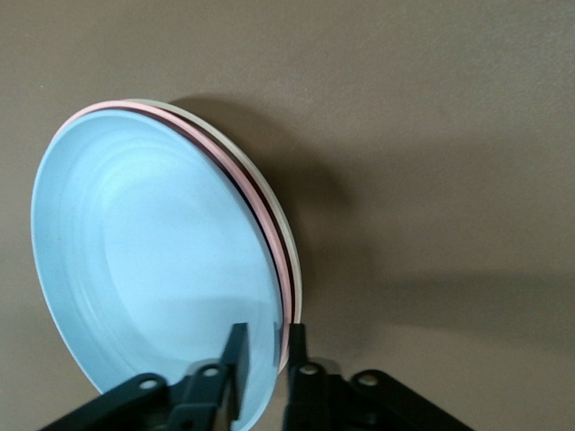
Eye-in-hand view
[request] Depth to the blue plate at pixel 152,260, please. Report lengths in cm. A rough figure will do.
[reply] 23
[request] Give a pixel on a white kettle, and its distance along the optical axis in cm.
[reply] Can't see any white kettle
